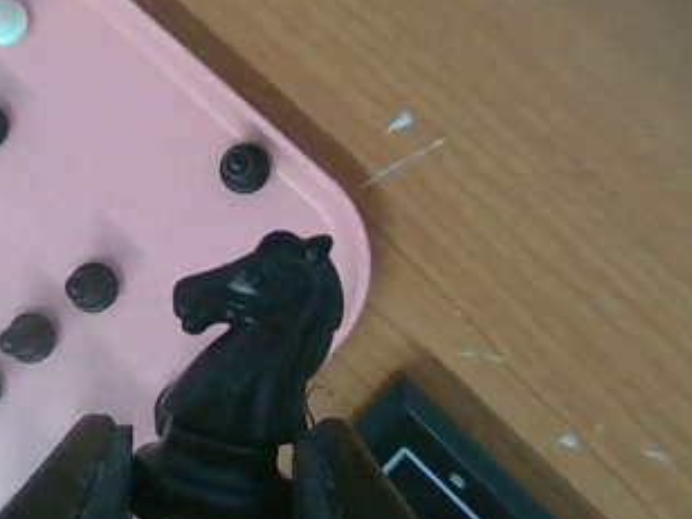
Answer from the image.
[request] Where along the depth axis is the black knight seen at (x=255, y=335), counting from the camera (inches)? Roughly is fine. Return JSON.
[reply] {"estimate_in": 3}
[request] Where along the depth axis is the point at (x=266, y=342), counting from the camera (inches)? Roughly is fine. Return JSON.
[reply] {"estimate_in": 3}
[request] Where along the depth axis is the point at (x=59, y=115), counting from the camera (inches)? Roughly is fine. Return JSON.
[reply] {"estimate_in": 11}
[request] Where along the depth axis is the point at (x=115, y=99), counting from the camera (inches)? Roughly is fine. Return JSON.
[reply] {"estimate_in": 11}
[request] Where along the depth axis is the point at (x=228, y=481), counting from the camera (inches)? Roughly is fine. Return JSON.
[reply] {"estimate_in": 3}
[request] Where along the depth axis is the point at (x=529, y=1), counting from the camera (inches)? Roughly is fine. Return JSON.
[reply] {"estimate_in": 11}
